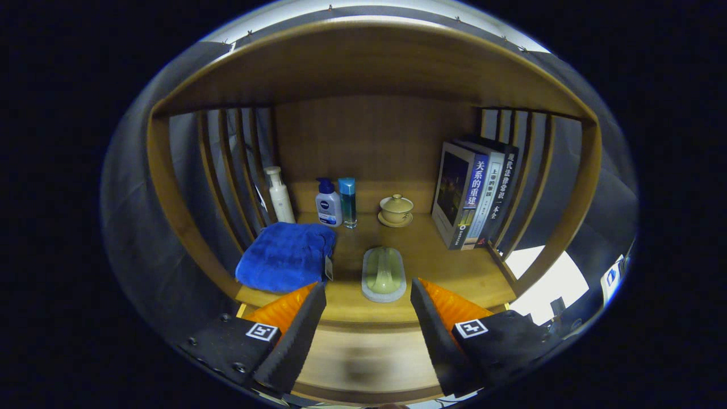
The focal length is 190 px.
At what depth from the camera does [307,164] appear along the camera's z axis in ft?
1.426

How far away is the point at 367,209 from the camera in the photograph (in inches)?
20.09

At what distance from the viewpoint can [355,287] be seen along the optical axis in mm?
290

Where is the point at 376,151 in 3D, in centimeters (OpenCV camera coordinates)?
(1.9, -16.3, 41.7)

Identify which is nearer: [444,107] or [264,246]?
[264,246]

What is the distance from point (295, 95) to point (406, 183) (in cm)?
35.5

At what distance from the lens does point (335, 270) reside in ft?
1.065

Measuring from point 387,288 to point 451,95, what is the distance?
0.420 meters

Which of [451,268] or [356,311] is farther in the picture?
[451,268]

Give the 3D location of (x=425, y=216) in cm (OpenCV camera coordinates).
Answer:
(15.4, 1.2, 49.4)

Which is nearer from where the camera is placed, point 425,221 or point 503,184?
point 503,184

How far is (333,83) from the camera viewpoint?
0.223 m

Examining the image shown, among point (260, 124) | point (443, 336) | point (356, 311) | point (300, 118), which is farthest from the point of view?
point (300, 118)

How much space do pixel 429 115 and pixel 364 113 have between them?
0.149 m

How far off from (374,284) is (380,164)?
0.310 metres

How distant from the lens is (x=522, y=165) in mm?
228

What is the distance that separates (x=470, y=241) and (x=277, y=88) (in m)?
0.484

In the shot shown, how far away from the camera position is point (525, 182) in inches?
9.13

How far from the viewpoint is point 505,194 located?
0.930ft

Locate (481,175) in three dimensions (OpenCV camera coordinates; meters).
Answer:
(0.192, -0.072, 0.268)

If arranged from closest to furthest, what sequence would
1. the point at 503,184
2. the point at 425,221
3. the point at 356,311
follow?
the point at 356,311 → the point at 503,184 → the point at 425,221

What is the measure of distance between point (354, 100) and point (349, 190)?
240 millimetres

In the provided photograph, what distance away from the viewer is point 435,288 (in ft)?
0.404
